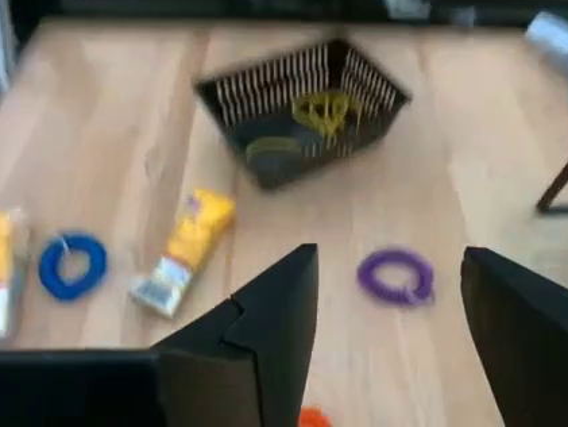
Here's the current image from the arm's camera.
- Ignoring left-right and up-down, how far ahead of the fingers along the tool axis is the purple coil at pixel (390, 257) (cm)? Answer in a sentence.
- Along the tool axis, the purple coil at pixel (390, 257) sits beyond the tool tip by 19.4 centimeters.
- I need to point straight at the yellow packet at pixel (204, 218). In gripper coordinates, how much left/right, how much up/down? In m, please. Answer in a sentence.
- To center the yellow packet at pixel (204, 218) on the tool axis, the gripper moves 0.112 meters left and 0.075 meters down.
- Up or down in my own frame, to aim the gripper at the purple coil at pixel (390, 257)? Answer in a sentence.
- In gripper coordinates, pointing straight at the purple coil at pixel (390, 257) requires the gripper to move down.
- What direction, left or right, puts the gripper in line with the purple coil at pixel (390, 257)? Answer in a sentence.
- The lateral correction needed for the purple coil at pixel (390, 257) is to the right.
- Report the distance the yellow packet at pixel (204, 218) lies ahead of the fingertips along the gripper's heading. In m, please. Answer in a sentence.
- For the fingertips to be even with the yellow packet at pixel (204, 218), the arm must advance 0.189 meters.
